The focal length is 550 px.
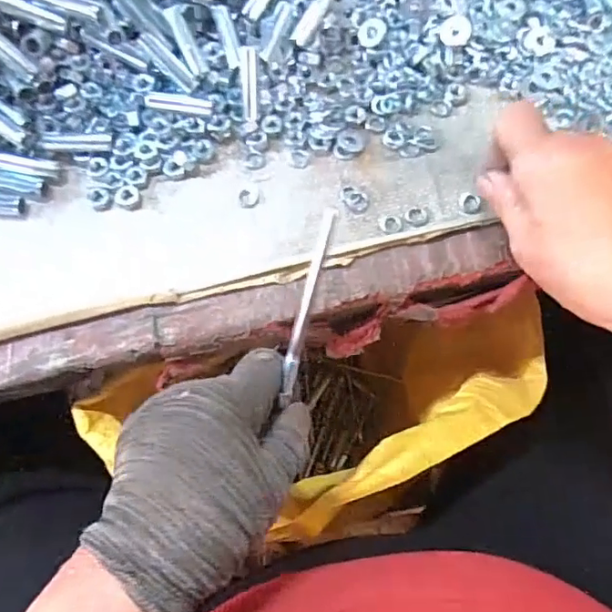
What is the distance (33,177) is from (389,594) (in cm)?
31.5

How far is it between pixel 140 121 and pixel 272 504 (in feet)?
0.804

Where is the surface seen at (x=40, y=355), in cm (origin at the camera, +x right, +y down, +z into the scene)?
(-15.4, 2.9, 31.9)

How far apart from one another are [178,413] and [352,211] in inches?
6.57

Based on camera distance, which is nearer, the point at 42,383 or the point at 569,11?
the point at 42,383

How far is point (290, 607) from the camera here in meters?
0.270

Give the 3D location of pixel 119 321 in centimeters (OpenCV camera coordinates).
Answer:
(-11.0, 0.9, 32.6)

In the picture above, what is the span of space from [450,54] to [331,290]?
0.178m

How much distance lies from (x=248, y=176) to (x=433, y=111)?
131 mm

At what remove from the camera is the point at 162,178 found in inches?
13.82

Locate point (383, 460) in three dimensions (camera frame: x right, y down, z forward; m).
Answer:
(0.052, 0.102, 0.365)

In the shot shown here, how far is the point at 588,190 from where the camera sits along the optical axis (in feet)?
0.830

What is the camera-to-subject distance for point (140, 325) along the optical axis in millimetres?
326

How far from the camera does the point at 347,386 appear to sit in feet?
2.188

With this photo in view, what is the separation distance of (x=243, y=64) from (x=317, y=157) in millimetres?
71

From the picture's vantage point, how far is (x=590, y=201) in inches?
9.91

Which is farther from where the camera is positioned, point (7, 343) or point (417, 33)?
point (417, 33)

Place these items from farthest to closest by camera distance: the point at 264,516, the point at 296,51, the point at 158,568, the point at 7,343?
the point at 296,51 → the point at 7,343 → the point at 264,516 → the point at 158,568

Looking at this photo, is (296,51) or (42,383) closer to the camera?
(42,383)

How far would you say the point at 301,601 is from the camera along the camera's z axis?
273 millimetres

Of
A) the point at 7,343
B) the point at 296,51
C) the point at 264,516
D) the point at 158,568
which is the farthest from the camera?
the point at 296,51

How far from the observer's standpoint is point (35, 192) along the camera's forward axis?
344mm

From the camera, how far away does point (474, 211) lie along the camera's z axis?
34.5cm
